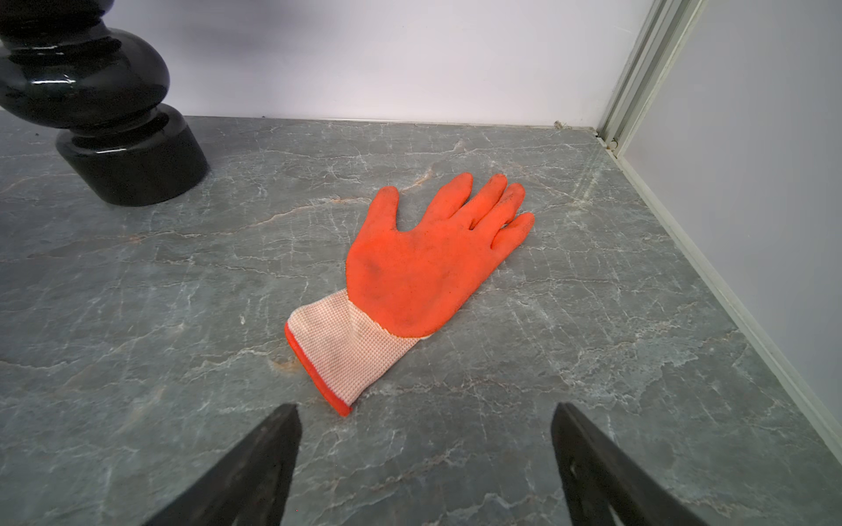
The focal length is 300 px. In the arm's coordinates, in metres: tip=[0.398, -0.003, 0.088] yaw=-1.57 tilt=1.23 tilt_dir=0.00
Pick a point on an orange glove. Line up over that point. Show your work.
Orange glove: at (416, 272)
Going straight down, the gripper lands at: (422, 472)
Offset right in the image ~ -0.005 m
Offset up in the image ~ 0.109 m
Image right, in the arm's axes = (cos(yaw), sin(yaw)) = (cos(-1.57), sin(-1.57)) = (0.001, -1.000)
Image up, in the arm's axes = (-sin(yaw), cos(yaw)) = (1.000, 0.001)
Move = offset right * image right + offset up * image up = -0.005 * (0.001, -1.000) + 0.109 * (1.000, 0.001) = (0.109, 0.005) m
Target = tip + move = (0.398, -0.003) + (0.109, 0.005) = (0.507, 0.002) m
Length of the move = sqrt(0.109**2 + 0.005**2) = 0.109 m
Lined up before moving (within 0.02 m)? 0.109 >= 0.02, so no
